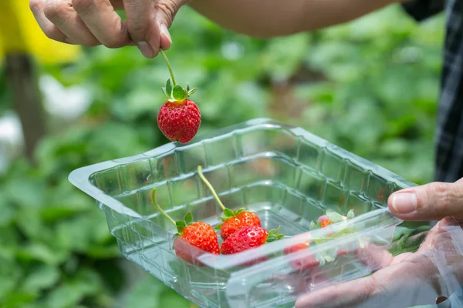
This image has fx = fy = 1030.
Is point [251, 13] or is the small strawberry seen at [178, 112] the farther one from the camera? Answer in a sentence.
Between point [251, 13] and the small strawberry seen at [178, 112], the greater distance from the camera belongs to point [251, 13].
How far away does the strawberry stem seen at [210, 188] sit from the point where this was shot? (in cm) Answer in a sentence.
From where the picture was taken, the strawberry stem seen at [210, 188] is about 64.3 cm away.
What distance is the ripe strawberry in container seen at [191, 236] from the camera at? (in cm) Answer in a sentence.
The ripe strawberry in container seen at [191, 236] has a depth from the camera of 59.1 cm.
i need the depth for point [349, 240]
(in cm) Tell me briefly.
The distance from the camera to point [349, 240] is 55.6 cm.
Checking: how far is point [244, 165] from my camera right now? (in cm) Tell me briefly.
The range from the camera to point [244, 165] is 69.7 cm.
